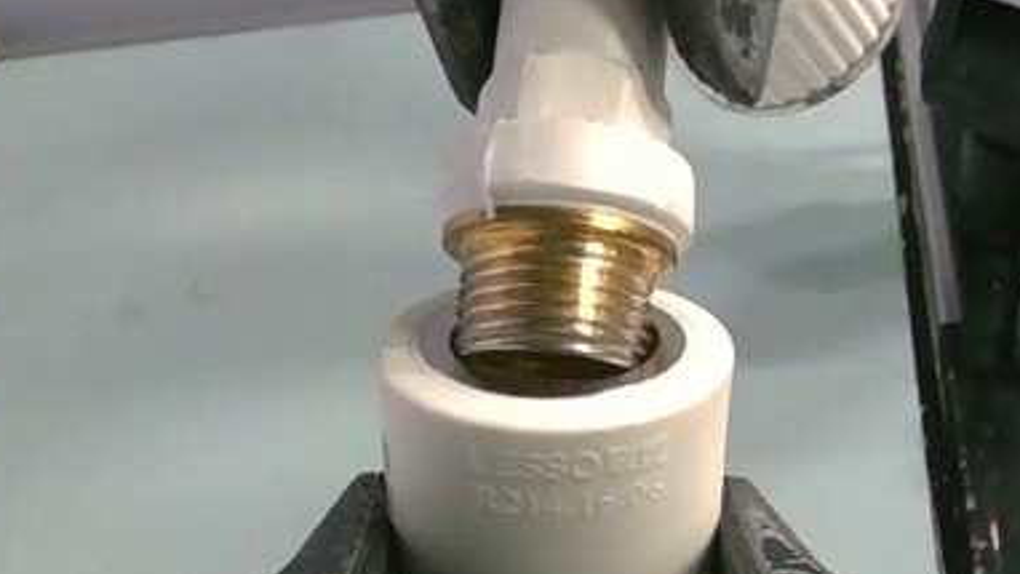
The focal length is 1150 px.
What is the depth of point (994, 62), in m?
0.47
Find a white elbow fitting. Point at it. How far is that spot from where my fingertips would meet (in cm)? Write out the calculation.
Where the fingertips would meet: pixel (571, 497), depth ≈ 14.9 cm
White elbow fitting: pixel (554, 492), depth ≈ 11.1 cm
Ahead = object depth − fingertip depth = 11.1 − 14.9 = -3.8 cm
Right of the fingertips ≈ -0.1 cm
Down from the fingertips ≈ -0.5 cm
Distance = √(ahead² + right² + down²) = √((-3.8)² + (-0.1)² + (-0.5)²) = 3.8 cm
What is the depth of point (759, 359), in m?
0.57
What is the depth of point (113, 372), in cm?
64.3
